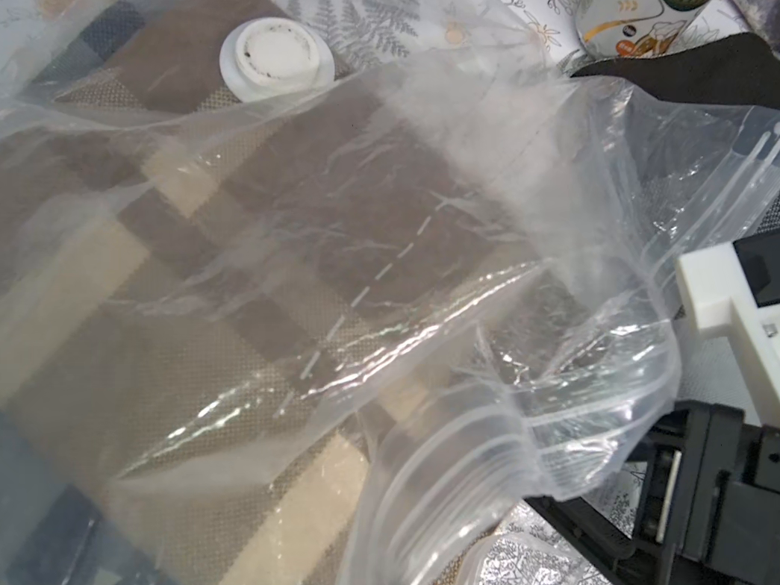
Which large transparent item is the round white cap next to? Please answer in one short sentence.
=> The round white cap is next to a sheet or bag of clear plastic.
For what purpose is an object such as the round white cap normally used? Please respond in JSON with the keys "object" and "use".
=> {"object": "round white cap", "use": "closing or covering an opening"}
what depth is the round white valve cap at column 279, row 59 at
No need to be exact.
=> Around 28 centimetres.
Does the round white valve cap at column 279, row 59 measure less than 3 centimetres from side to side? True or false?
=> False.
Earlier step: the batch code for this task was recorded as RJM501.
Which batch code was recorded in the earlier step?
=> RJM501
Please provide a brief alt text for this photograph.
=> Clear plastic over checked fabric, beside a white cap
